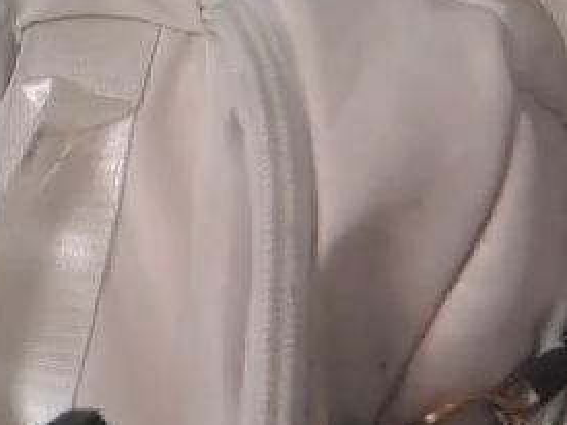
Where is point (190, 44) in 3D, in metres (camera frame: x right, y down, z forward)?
(-0.029, -0.054, 0.327)

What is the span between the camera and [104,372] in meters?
0.289

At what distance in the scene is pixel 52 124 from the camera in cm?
31.7

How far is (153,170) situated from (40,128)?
0.122 ft

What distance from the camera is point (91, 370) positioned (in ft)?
0.952

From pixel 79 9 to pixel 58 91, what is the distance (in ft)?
0.104

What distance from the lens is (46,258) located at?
0.306 meters

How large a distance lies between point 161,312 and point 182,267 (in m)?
0.014

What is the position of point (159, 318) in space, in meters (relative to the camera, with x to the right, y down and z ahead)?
(-0.035, 0.030, 0.292)

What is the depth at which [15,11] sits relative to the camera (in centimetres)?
34.2

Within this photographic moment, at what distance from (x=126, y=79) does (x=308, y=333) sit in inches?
6.43

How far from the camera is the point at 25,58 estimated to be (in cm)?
32.7

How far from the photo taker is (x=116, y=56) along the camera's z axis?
32.7cm

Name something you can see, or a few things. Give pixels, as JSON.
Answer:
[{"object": "bag", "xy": [390, 133]}, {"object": "gold ring", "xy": [481, 417]}]

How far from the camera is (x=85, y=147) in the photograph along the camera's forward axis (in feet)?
1.038
